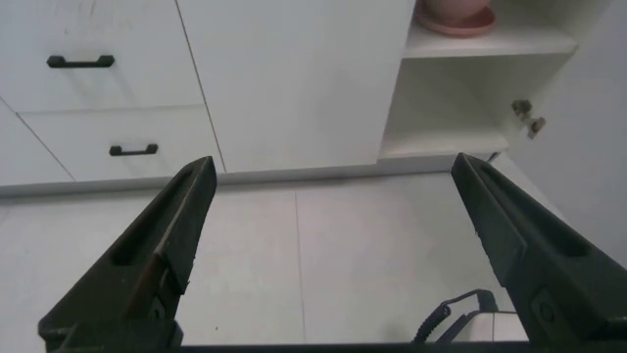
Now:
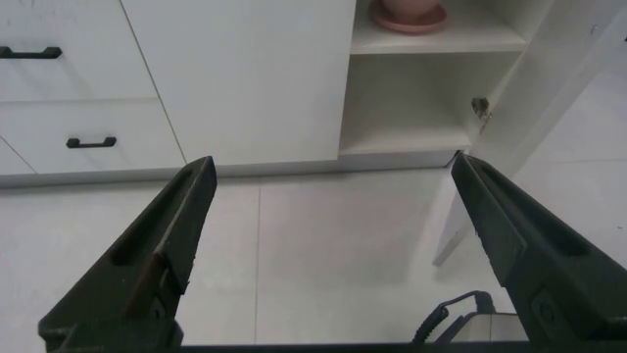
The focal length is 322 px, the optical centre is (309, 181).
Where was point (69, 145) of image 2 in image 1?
[111, 153]
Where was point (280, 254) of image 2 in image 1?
[323, 260]
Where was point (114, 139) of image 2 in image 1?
[156, 147]
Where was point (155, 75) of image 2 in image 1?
[204, 81]
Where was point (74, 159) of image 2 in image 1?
[115, 166]
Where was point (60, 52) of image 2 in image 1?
[113, 60]
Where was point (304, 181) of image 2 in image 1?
[340, 186]
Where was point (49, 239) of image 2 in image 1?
[89, 248]
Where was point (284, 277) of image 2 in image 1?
[329, 283]
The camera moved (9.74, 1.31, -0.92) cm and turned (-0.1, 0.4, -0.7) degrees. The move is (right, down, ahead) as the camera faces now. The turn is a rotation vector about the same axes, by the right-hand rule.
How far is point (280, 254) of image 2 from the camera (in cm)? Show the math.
In image 1: (323, 260)
Lens distortion: small
With the camera's turn undone = (323, 260) rotated by (0.1, -0.4, 0.7) degrees = (320, 260)
Shift in x = 320 - 280 = 40 px
Pixels from centre = 320 - 309 = 11 px
Depth = (focal length · move right - pixels from centre · move ahead) / shift = (322 · 9.74 - 11 · (-0.92)) / 40 = (3136.28 - (-10.12)) / 40 = 3146.4 / 40 = 78.7 cm
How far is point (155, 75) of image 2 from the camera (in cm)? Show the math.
In image 1: (204, 81)
Lens distortion: small
With the camera's turn undone = (204, 81) rotated by (0.1, -0.4, 0.7) degrees = (203, 79)
Shift in x = 203 - 155 = 48 px
Pixels from centre = 203 - 309 = -106 px
Depth = (focal length · move right - pixels from centre · move ahead) / shift = (322 · 9.74 - (-106) · (-0.92)) / 48 = (3136.28 - 97.52) / 48 = 3038.76 / 48 = 63.3 cm
